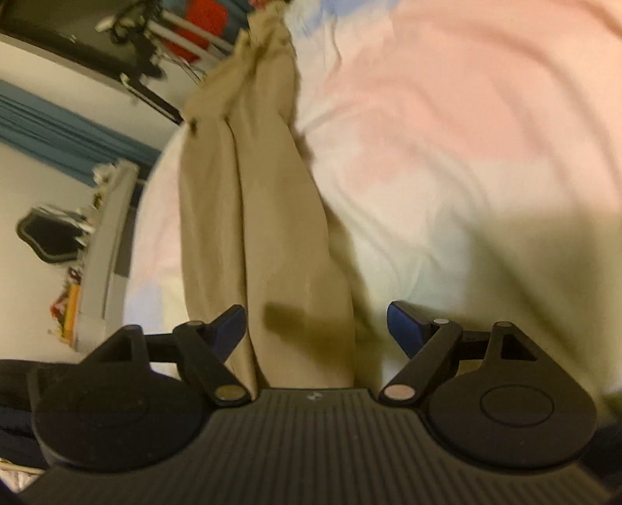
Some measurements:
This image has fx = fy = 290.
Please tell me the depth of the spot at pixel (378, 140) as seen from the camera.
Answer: ~7.2 inches
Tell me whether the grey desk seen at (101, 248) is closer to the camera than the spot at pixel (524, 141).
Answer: No
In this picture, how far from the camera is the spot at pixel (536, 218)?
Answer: ~4.1 inches
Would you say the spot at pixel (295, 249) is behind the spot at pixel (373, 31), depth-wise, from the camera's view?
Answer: No
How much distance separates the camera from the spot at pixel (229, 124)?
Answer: ~12.7 inches
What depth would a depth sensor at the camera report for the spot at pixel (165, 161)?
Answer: ~21.8 inches
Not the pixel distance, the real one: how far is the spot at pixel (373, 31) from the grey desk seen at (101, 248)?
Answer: ~58.2 inches
